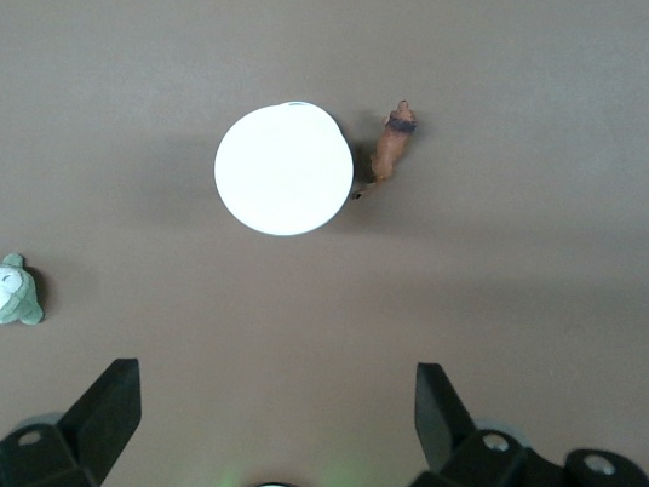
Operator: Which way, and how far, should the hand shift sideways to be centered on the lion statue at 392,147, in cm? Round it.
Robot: right 11 cm
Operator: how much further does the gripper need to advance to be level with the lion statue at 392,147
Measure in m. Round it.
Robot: 0.39 m
